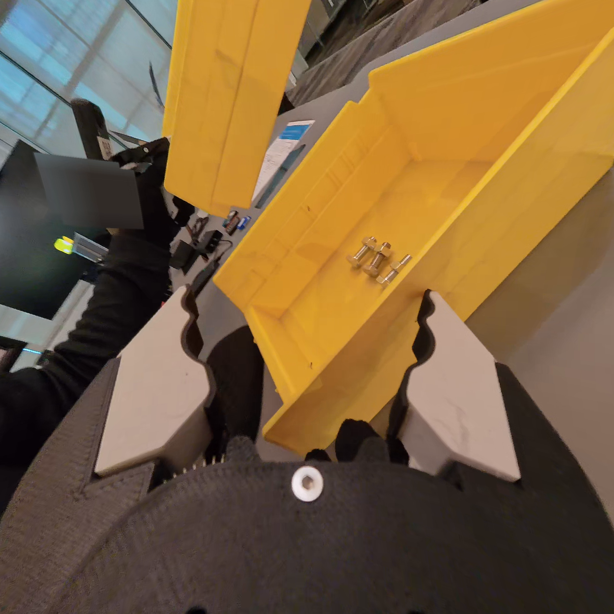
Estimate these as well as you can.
In this picture, how far from the camera is the spot at pixel (462, 149)? Tell me briefly.

25.0 centimeters or so.

depth from camera for the spot at pixel (116, 40)
Tell me briefly.

Its depth is about 346.2 centimeters.

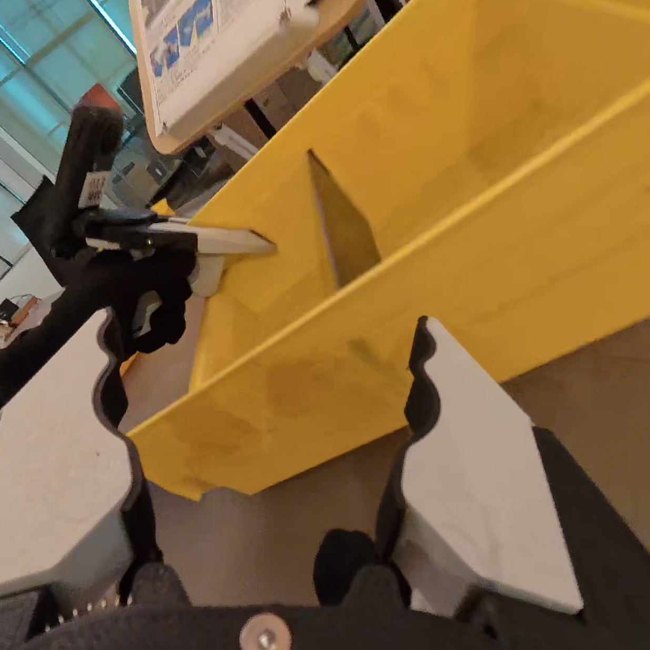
In this picture, how far from the camera is the spot at pixel (552, 364)? Tell me briefly.

22.8 centimeters or so.

depth from camera for the spot at pixel (216, 468)
Tell me briefly.

Its depth is about 22.1 centimeters.

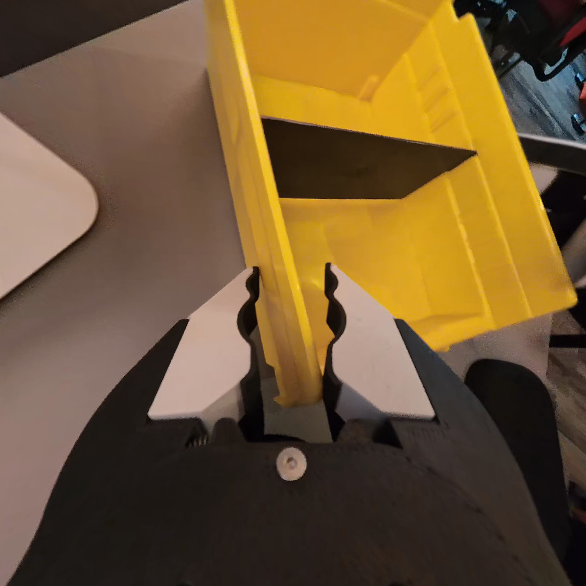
In this picture, how far from the camera is the spot at pixel (353, 473)? Tell me briefly.

4.8 centimeters or so.

depth from camera for the spot at pixel (433, 249)
Tell me briefly.

Its depth is about 24.2 centimeters.

